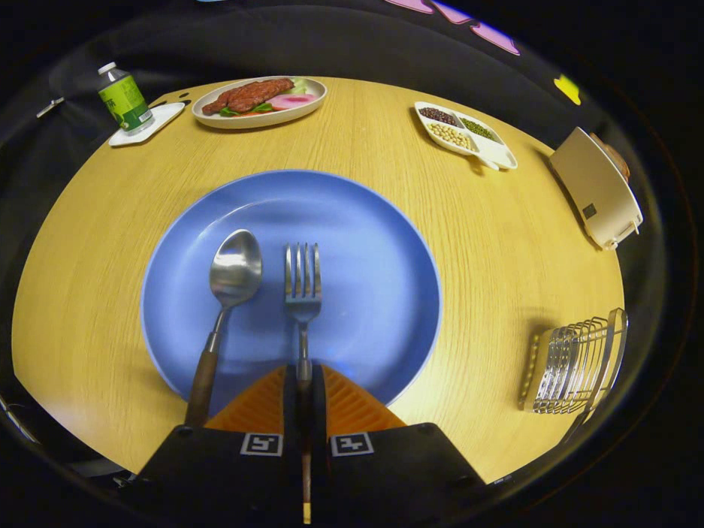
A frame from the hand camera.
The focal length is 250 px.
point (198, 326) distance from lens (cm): 13.8
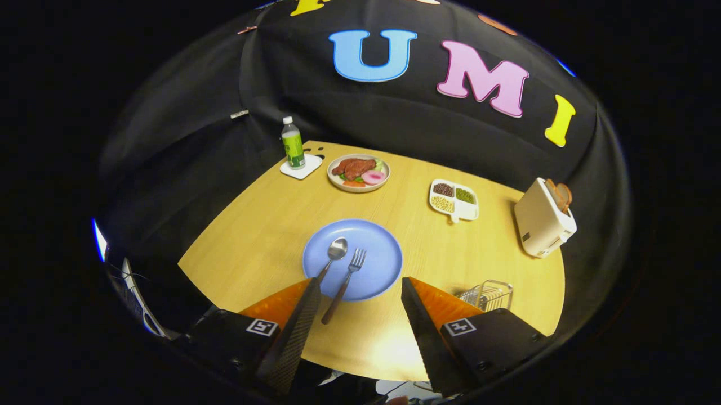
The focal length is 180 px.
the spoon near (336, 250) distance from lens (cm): 37.4
